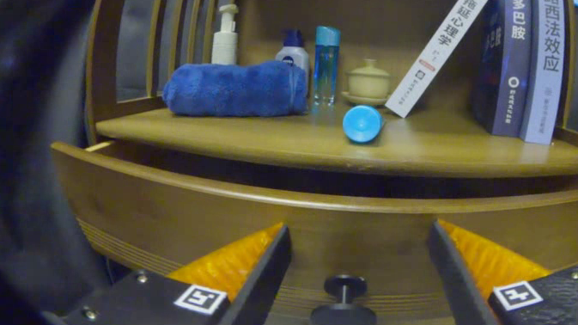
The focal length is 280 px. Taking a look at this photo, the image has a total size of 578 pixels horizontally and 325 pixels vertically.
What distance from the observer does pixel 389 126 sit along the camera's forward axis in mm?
288

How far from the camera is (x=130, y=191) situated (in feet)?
0.582

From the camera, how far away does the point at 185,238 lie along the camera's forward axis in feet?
0.578

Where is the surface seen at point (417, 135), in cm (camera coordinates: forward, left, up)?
(25.6, -12.7, 2.9)

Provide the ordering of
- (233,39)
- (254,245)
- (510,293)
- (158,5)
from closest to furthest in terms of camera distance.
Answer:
(510,293) → (254,245) → (158,5) → (233,39)

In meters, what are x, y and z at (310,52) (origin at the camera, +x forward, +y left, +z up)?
(0.475, -0.032, 0.226)

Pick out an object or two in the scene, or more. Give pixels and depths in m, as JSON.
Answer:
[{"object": "white bottle", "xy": [294, 53], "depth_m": 0.442}, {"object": "folded blue towel", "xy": [234, 89], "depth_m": 0.293}, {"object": "pump bottle", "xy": [225, 35], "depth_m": 0.423}, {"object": "white book", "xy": [441, 46], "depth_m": 0.280}, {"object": "tall blue bottle", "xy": [325, 65], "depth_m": 0.411}, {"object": "lidded cup", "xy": [368, 82], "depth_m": 0.386}]

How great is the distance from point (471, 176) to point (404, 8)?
16.20 inches

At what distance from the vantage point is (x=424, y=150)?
0.693 ft

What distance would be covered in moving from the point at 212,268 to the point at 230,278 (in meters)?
0.011

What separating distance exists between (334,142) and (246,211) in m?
0.113

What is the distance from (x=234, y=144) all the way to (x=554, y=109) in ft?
1.032

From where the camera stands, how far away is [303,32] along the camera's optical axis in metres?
0.470

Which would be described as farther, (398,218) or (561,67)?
(561,67)

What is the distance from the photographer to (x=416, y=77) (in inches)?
12.26

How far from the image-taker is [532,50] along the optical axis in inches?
7.37

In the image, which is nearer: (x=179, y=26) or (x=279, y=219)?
(x=279, y=219)

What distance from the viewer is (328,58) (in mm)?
404
